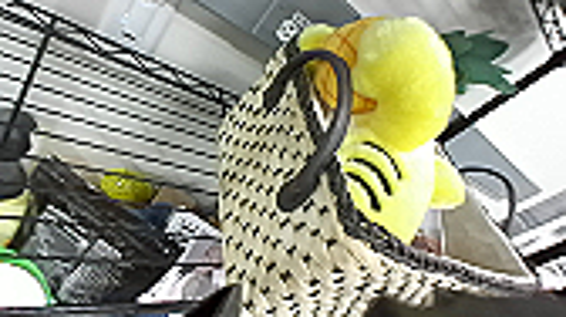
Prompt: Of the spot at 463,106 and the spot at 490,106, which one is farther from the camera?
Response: spot at 463,106

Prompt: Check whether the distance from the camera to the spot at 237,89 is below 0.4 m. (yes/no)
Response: no

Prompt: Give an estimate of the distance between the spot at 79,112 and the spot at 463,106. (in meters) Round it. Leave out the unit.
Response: 0.90

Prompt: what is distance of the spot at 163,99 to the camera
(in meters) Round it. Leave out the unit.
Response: 0.61

